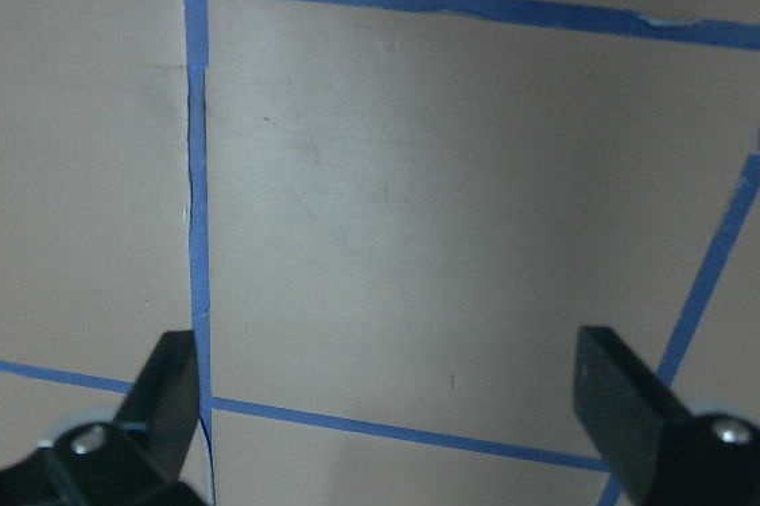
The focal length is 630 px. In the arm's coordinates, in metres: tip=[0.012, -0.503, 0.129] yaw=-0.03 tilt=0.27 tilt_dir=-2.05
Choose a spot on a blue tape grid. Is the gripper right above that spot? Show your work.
Blue tape grid: at (722, 245)
Going straight down, the gripper lands at: (406, 148)
Offset right in the image ≈ 0.140 m
Offset up in the image ≈ -0.043 m
Image right, in the arm's axes = (cos(yaw), sin(yaw)) = (cos(-0.03), sin(-0.03)) = (1.000, -0.030)
Image up, in the arm's axes = (-sin(yaw), cos(yaw)) = (0.030, 1.000)
Move = offset right × image right + offset up × image up = 0.140 × (1.000, -0.030) + (-0.043) × (0.030, 1.000) = (0.139, -0.047) m
Target = tip + move = (0.012, -0.503) + (0.139, -0.047) = (0.151, -0.550) m
Length of the move = √(0.139² + (-0.047)²) = 0.147 m
Lined up (within 0.02 m)? 0.147 ≥ 0.02, so no
